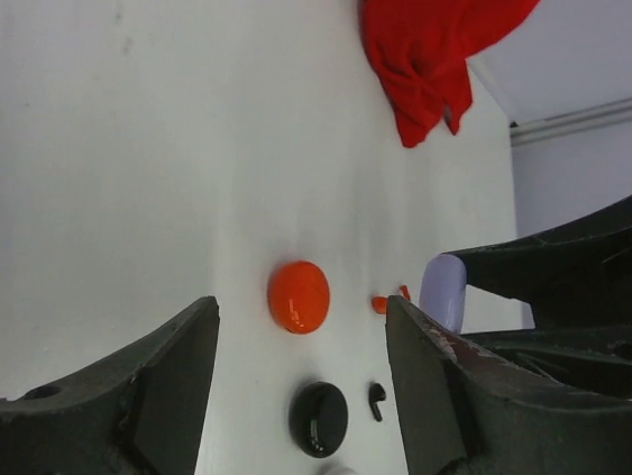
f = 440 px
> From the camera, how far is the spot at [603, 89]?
About 75.7 cm.
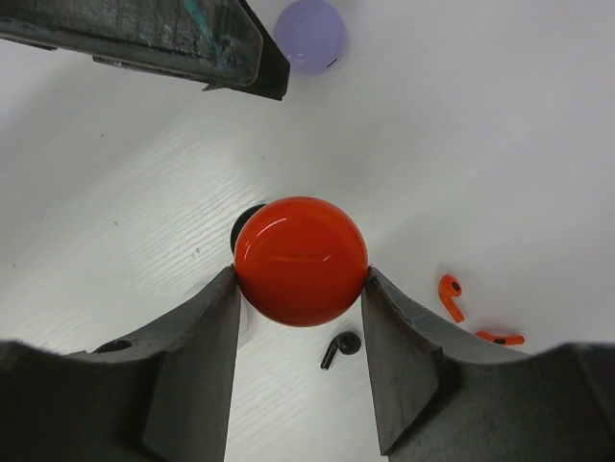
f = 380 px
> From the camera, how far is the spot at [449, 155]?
About 24.9 cm.
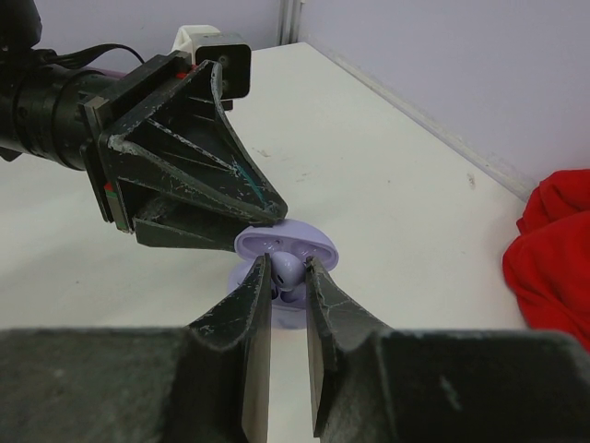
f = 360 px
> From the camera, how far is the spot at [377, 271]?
About 38.0 cm.
